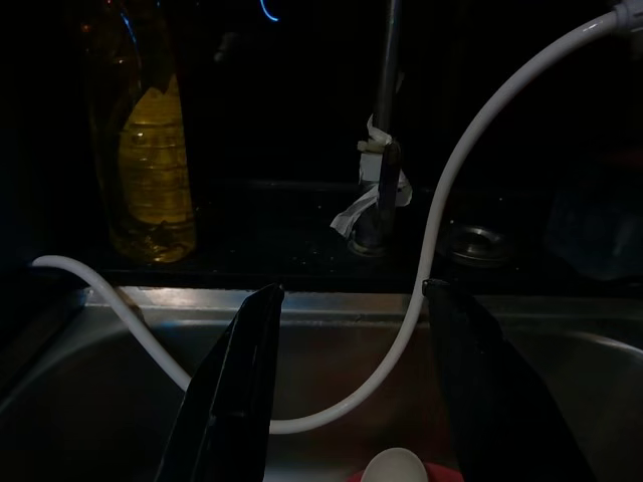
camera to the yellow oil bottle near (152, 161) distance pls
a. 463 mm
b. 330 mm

b

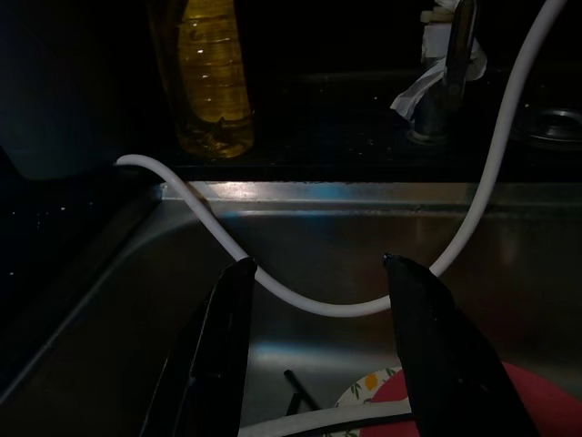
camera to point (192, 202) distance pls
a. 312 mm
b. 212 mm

a

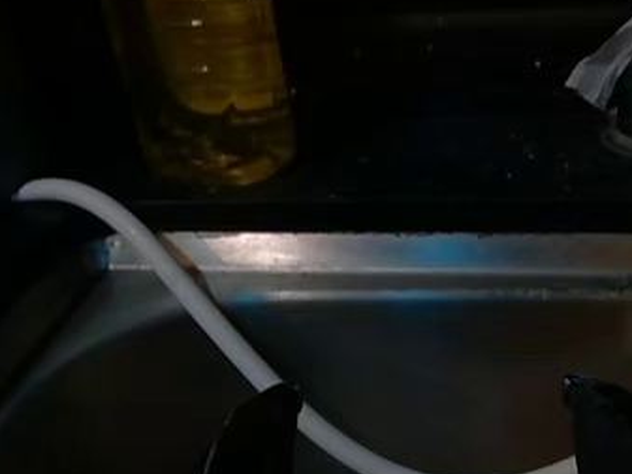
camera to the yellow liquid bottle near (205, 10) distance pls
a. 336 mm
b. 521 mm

a

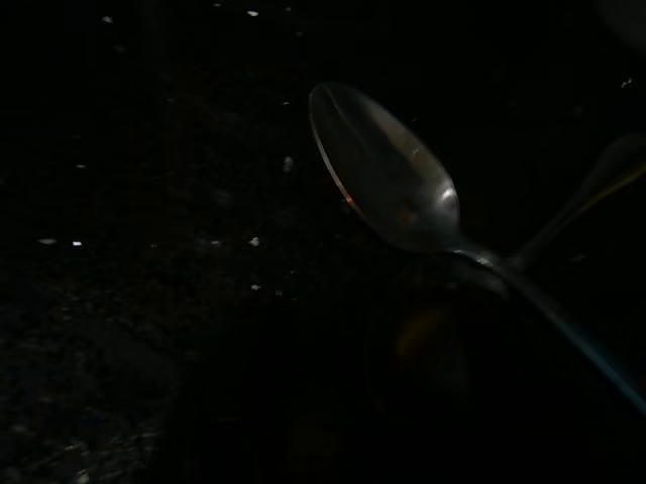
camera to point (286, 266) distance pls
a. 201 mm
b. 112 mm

b

